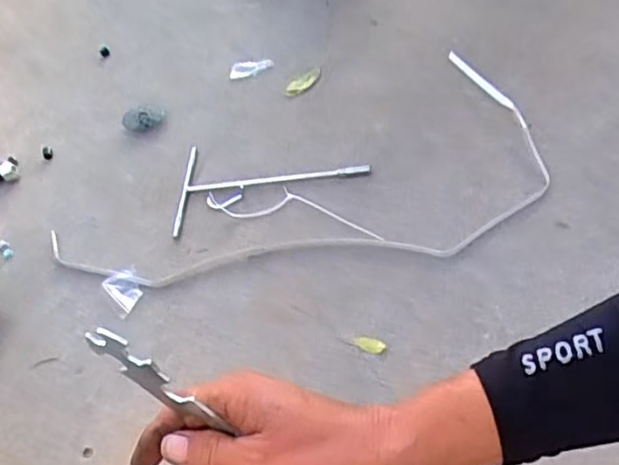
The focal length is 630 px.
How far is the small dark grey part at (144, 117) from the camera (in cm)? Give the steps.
Edge pixels: (121, 119), (164, 119)
Physical span ≈ 7.0 cm
Span in pixels = 164 - 121 = 43 px
Distance = focal length · physical span / span in pixels = 630 · 7.0 / 43 = 102.6 cm
